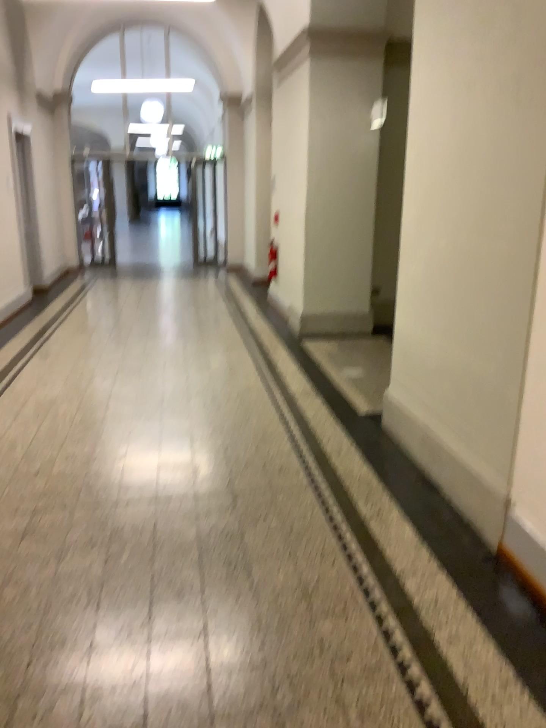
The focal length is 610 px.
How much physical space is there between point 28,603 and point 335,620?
1.19 meters

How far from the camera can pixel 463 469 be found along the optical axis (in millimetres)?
2971

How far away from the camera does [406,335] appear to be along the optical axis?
147 inches

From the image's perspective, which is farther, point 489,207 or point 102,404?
point 102,404

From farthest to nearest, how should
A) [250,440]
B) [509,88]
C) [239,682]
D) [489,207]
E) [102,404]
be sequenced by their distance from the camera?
[102,404] → [250,440] → [489,207] → [509,88] → [239,682]

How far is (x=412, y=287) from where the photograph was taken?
3607 mm

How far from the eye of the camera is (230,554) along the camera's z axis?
8.82 ft

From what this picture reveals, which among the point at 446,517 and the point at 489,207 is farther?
the point at 446,517

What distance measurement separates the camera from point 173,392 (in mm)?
4762

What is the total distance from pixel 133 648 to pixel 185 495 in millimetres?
1114

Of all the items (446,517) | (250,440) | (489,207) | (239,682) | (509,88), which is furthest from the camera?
(250,440)

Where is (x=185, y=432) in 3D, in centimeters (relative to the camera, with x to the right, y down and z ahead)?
(-58, 50, 402)

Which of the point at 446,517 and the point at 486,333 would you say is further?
the point at 446,517

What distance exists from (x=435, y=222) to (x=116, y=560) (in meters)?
2.31

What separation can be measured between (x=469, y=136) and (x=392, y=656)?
226 centimetres

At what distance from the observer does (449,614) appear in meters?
2.30

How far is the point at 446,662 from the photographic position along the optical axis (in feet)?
6.79

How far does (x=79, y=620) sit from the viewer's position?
89.4 inches

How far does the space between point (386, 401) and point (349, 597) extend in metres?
1.87

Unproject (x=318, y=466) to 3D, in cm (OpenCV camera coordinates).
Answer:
(27, 65, 356)

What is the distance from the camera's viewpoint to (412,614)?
231 cm

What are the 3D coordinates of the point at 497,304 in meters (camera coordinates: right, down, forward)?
(0.98, -0.23, 2.65)

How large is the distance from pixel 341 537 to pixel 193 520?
720 mm
